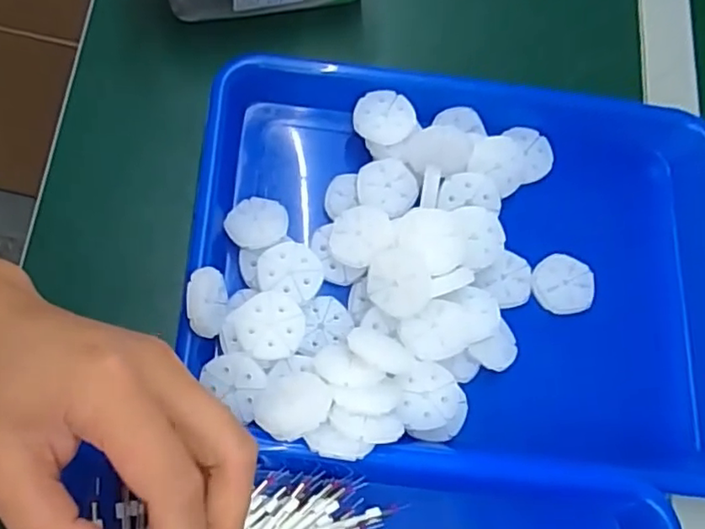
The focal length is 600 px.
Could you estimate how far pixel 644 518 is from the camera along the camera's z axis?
0.329m

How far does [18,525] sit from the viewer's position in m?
0.199

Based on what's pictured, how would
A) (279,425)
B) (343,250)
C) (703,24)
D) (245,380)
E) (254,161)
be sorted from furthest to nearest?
(703,24)
(254,161)
(343,250)
(245,380)
(279,425)

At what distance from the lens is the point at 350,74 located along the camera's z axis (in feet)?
1.328

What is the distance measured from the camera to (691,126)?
433 millimetres

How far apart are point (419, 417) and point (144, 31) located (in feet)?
1.054

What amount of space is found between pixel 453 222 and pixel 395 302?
0.055 m

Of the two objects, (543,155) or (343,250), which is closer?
(343,250)

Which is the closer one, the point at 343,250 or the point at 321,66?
the point at 343,250

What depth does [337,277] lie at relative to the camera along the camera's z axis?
36.6 cm

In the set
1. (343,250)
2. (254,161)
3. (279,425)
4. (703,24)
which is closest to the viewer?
(279,425)

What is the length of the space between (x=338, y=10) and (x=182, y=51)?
0.393ft

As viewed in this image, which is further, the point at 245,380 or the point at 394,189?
the point at 394,189

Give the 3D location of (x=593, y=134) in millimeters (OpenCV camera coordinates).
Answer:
(157, -84, 435)

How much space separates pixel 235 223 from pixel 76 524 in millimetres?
203

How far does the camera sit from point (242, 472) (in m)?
0.225

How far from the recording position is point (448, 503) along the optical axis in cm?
33.3

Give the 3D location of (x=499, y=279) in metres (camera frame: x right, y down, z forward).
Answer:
(0.089, 0.011, 0.390)

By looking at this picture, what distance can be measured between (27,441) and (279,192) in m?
0.225

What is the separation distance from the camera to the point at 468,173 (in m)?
0.386

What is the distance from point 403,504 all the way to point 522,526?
6.9cm

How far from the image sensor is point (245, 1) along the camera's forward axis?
0.418 m

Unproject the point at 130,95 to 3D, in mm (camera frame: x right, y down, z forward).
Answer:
(-151, -115, 405)
